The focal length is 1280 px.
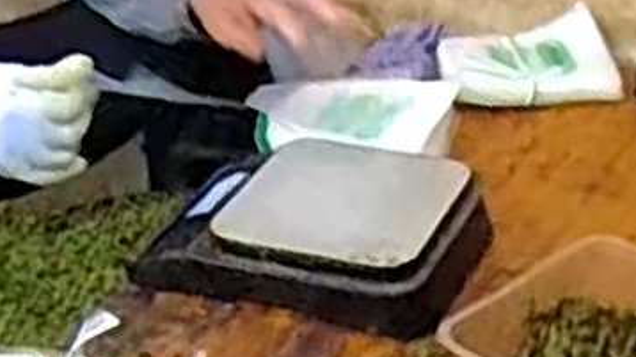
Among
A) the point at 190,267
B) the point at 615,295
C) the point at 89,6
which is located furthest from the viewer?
the point at 89,6

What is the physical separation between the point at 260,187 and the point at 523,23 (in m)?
0.39

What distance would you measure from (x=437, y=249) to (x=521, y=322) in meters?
0.09

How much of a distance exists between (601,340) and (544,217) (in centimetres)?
23.9

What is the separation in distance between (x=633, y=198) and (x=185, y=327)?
34.4 cm

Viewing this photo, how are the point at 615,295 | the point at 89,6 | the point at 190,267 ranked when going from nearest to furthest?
the point at 615,295, the point at 190,267, the point at 89,6

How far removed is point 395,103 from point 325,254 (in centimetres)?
24.0

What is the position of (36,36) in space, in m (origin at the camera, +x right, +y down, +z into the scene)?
(-0.275, -0.138, 1.263)

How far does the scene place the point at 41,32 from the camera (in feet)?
4.14

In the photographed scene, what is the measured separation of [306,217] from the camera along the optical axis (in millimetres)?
836

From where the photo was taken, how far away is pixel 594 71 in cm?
106.1

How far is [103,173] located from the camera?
129.1 centimetres

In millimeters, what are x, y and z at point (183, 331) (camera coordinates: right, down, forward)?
(-87, 99, 829)

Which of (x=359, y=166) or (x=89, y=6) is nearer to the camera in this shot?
(x=359, y=166)

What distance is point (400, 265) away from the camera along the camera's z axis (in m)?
0.80

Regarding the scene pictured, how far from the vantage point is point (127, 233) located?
43.53 inches

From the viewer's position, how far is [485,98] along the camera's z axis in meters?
1.04

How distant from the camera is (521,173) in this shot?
0.97m

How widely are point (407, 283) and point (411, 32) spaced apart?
1.365 feet

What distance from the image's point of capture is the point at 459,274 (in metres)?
0.83

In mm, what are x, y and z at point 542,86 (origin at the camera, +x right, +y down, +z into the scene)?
(183, -75, 1047)

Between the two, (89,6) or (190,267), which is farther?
(89,6)
